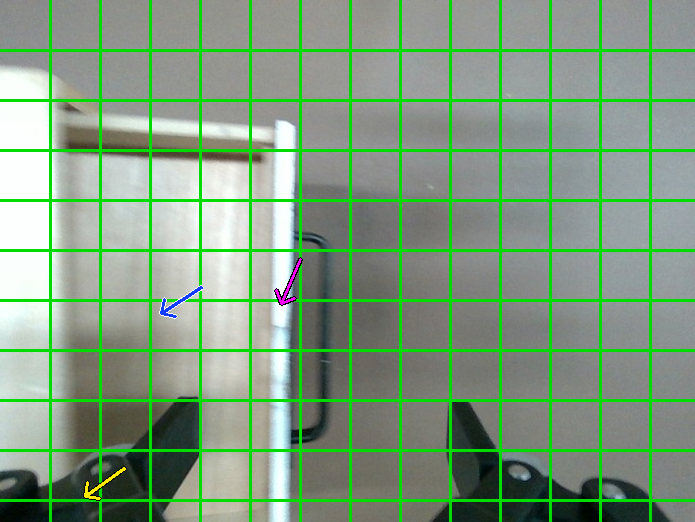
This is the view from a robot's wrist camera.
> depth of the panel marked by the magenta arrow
Approx. 0.281 metres
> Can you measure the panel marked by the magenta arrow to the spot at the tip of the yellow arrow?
Approx. 0.189 metres
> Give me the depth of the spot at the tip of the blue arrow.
Approx. 0.311 metres
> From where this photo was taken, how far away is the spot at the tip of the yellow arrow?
Approx. 0.095 metres
